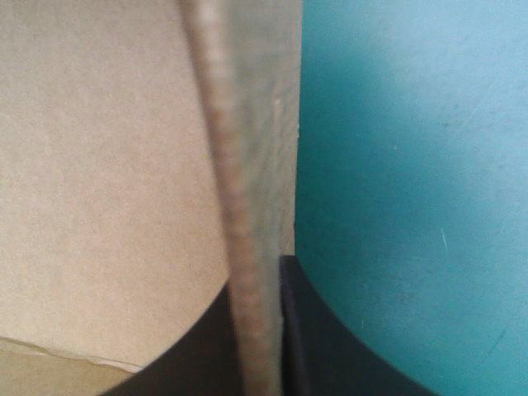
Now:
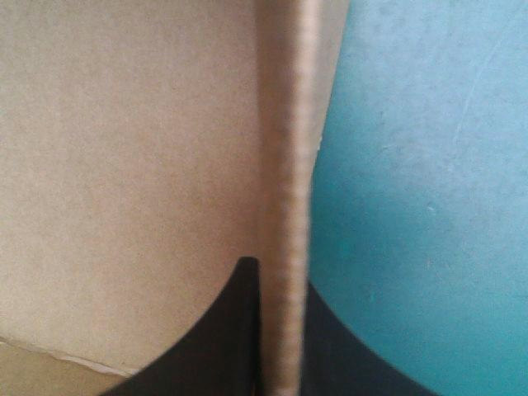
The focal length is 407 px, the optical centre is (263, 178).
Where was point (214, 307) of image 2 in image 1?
on the gripper
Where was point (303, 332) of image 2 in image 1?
on the gripper
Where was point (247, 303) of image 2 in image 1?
on the gripper
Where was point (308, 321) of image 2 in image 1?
on the gripper
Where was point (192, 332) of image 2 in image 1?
on the gripper
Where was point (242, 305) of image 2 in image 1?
on the gripper
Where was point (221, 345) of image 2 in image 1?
on the gripper
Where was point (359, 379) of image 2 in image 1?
on the gripper
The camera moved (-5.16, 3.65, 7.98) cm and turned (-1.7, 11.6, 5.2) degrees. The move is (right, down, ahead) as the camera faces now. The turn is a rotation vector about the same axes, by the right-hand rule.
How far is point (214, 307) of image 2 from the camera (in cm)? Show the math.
Match in image 1: it moves with the camera, so can't triangulate
Depth by eye ≈ 8.9 cm
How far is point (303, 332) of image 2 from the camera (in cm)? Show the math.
Match in image 1: it moves with the camera, so can't triangulate
Depth by eye ≈ 7.9 cm
